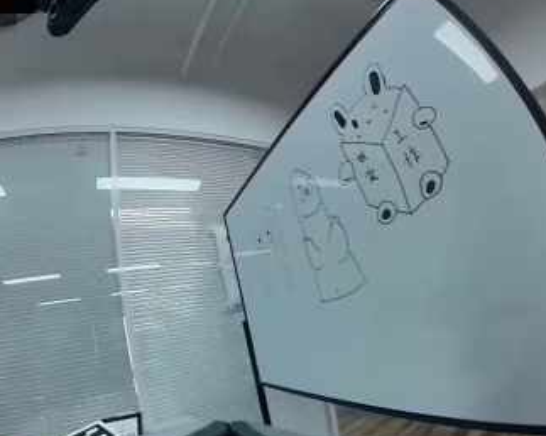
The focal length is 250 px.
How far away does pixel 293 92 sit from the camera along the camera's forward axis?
8.955ft

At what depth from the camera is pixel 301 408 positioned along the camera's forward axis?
1281mm

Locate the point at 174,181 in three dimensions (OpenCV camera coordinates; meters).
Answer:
(-0.579, -0.238, 1.504)

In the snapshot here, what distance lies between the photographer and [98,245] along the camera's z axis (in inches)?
42.59

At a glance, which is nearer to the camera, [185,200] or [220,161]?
[185,200]

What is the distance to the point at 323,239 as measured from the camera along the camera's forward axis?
29.54 inches

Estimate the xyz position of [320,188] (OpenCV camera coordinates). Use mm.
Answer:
(137, -87, 769)

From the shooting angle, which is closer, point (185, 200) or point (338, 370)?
point (338, 370)

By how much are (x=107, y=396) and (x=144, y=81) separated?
208.0 cm

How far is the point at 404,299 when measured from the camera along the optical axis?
52.3 centimetres

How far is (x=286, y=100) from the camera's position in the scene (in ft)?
8.504

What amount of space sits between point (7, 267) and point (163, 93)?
5.103ft

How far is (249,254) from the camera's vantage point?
3.753 feet

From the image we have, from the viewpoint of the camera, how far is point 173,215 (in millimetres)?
1392

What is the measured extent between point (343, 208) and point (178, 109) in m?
1.600

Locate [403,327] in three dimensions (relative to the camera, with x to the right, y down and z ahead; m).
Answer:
(0.300, 0.226, 0.515)

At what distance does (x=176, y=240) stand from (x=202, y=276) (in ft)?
0.793

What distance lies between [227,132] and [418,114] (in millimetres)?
1598

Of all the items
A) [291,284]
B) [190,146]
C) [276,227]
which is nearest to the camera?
[291,284]

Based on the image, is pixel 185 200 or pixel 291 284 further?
pixel 185 200

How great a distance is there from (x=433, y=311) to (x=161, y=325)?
1.113m

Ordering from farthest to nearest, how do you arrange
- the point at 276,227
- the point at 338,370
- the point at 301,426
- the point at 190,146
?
the point at 190,146 → the point at 301,426 → the point at 276,227 → the point at 338,370

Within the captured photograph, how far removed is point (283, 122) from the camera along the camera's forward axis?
7.784ft
